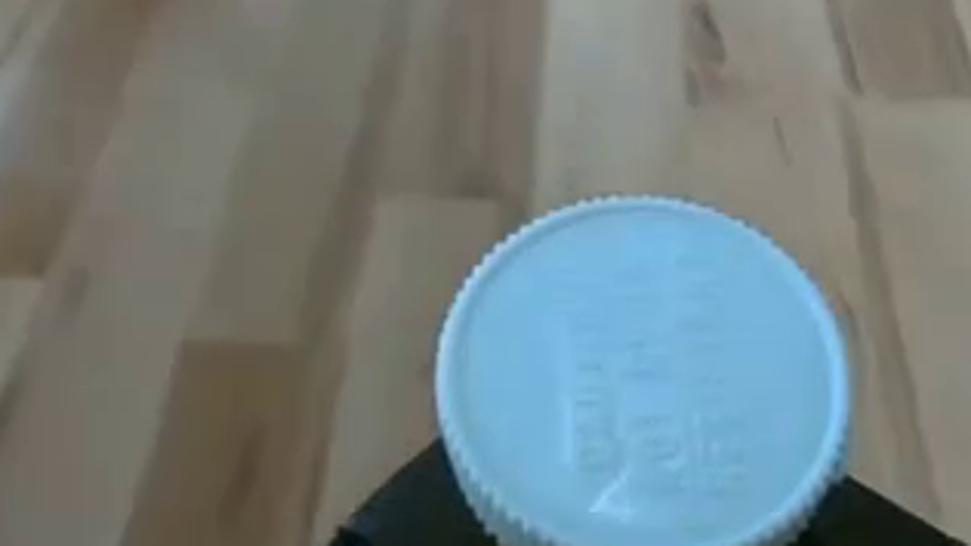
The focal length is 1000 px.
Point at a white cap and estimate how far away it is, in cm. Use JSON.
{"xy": [639, 343], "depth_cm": 6.9}
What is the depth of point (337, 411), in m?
0.250
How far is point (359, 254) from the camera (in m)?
0.278
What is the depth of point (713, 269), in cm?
7.2
